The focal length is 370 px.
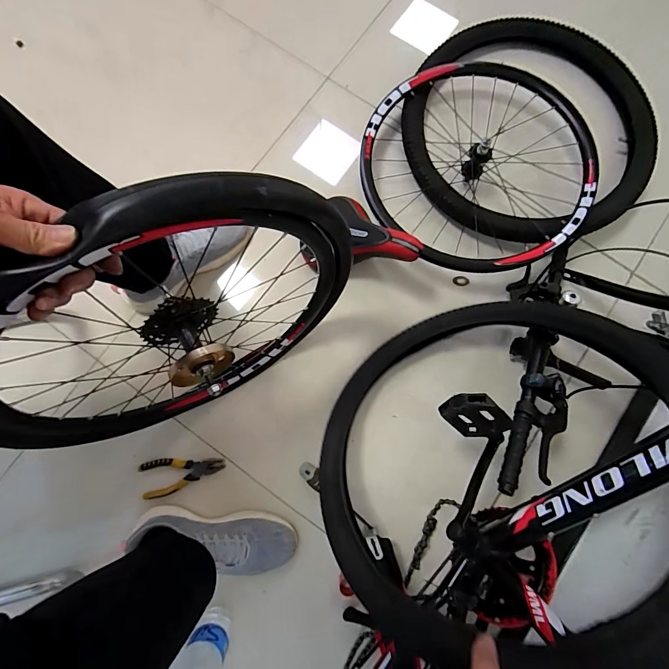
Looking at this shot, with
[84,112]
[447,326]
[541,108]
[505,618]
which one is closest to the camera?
[505,618]

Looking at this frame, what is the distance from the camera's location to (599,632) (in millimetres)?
367

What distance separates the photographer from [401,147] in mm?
785

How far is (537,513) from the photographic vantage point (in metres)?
0.522

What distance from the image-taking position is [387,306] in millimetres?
775

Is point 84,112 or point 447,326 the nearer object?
point 447,326

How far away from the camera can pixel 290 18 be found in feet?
4.356

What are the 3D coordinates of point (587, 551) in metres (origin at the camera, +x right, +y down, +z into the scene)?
(0.412, 0.352, 0.605)

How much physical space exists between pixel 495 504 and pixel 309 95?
3.066 feet

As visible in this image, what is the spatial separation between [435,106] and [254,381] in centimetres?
72.8

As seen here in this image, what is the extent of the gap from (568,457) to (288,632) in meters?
0.614

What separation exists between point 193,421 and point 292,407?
20.0 centimetres

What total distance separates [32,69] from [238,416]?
104.1 cm

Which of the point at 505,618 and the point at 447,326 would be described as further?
the point at 447,326

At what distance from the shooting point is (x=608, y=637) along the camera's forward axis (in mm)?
360

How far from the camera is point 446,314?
714 mm

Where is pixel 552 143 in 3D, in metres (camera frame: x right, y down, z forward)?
(0.454, -0.396, 0.774)

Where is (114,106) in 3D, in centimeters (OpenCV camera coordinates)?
(-56.0, -58.2, 94.8)

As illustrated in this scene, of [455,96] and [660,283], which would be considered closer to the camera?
[660,283]

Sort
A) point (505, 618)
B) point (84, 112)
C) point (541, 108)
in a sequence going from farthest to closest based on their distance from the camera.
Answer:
point (84, 112) → point (541, 108) → point (505, 618)

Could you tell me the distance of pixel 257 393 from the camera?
0.744 m

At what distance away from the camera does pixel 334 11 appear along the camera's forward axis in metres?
1.339

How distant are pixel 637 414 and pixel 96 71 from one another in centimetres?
142.3
